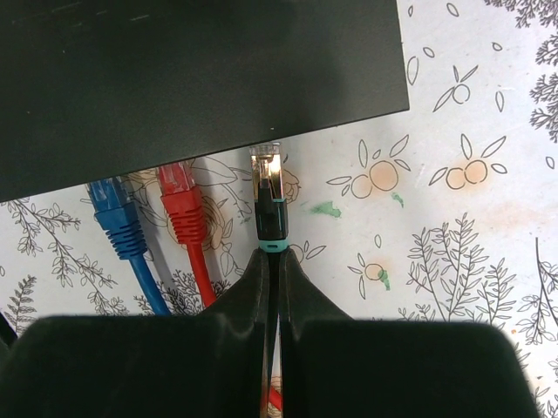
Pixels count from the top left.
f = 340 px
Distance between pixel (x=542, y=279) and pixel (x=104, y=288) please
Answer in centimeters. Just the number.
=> 19.9
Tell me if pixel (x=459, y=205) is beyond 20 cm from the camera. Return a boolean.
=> false
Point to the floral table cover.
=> (x=453, y=219)
